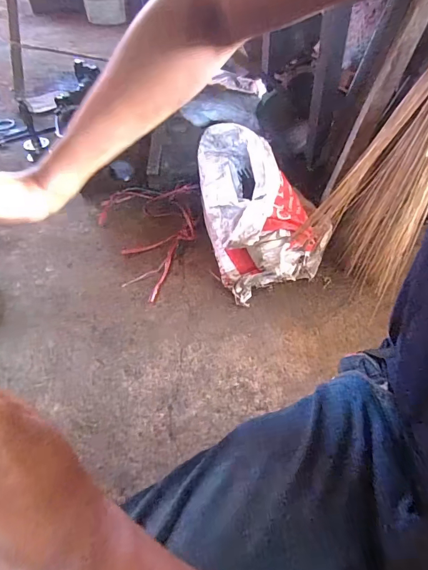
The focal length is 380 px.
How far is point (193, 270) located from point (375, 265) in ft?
1.41

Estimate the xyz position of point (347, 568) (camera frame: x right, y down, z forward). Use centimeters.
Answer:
(8.9, 18.4, 27.3)

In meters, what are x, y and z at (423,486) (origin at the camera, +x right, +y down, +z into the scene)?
(0.152, 0.143, 0.285)

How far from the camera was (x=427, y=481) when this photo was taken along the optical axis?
0.28 metres

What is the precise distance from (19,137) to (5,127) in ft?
0.43

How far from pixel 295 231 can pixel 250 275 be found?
141 millimetres

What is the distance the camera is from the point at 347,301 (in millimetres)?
864

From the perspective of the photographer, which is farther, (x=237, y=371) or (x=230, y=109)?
(x=230, y=109)

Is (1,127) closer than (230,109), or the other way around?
(230,109)

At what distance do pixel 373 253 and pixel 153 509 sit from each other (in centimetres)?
73.4

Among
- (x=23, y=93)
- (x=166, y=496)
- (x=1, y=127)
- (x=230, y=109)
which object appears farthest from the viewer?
(x=23, y=93)

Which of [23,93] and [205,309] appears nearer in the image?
[205,309]

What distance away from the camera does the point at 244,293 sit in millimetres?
873

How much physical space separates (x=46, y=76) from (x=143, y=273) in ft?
5.05

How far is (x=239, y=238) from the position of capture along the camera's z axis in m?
0.78

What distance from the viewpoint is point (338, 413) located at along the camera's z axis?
34.8cm

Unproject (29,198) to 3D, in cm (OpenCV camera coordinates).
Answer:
(-17.4, -8.4, 36.4)

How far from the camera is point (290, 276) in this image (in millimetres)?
827

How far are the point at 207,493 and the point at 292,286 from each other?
0.66 metres

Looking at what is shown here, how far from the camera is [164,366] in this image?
0.78 m

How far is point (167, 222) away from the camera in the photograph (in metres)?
1.06

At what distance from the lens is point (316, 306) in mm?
863

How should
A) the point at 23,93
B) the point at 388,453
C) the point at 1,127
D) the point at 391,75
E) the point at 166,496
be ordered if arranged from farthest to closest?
the point at 23,93
the point at 1,127
the point at 391,75
the point at 388,453
the point at 166,496
